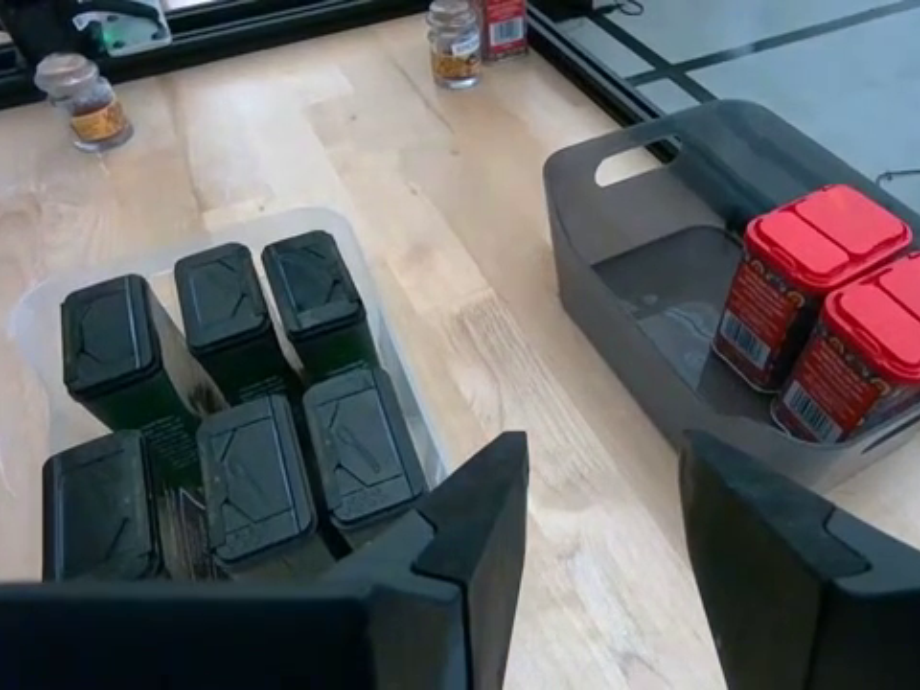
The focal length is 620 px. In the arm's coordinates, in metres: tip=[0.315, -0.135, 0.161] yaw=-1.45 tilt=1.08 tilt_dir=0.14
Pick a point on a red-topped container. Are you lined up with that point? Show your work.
Red-topped container: pixel (828, 236)
Spot straight below the gripper: (588, 684)
Error right in the picture ≈ 0.111 m
Error up in the picture ≈ 0.156 m
Picture right, in the arm's axes = (cos(yaw), sin(yaw)) = (cos(-1.45), sin(-1.45)) = (0.121, -0.993)
Picture up, in the arm's axes = (-sin(yaw), cos(yaw)) = (0.993, 0.121)
Move = error right × picture right + error up × picture up = 0.111 × (0.121, -0.993) + 0.156 × (0.993, 0.121) = (0.168, -0.091) m
Target = tip + move = (0.315, -0.135) + (0.168, -0.091) = (0.483, -0.226) m
Length of the move = √(0.168² + (-0.091)²) = 0.191 m
Lined up (within 0.02 m)? 0.191 ≥ 0.02, so no
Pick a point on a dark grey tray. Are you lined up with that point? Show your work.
Dark grey tray: pixel (644, 248)
Spot straight below the gripper: (588, 684)
Error right in the picture ≈ 0.047 m
Error up in the picture ≈ 0.243 m
Picture right, in the arm's axes = (cos(yaw), sin(yaw)) = (cos(-1.45), sin(-1.45)) = (0.121, -0.993)
Picture up, in the arm's axes = (-sin(yaw), cos(yaw)) = (0.993, 0.121)
Move = error right × picture right + error up × picture up = 0.047 × (0.121, -0.993) + 0.243 × (0.993, 0.121) = (0.247, -0.017) m
Target = tip + move = (0.315, -0.135) + (0.247, -0.017) = (0.562, -0.152) m
Length of the move = √(0.247² + (-0.017)²) = 0.248 m
Lined up (within 0.02 m)? 0.248 ≥ 0.02, so no
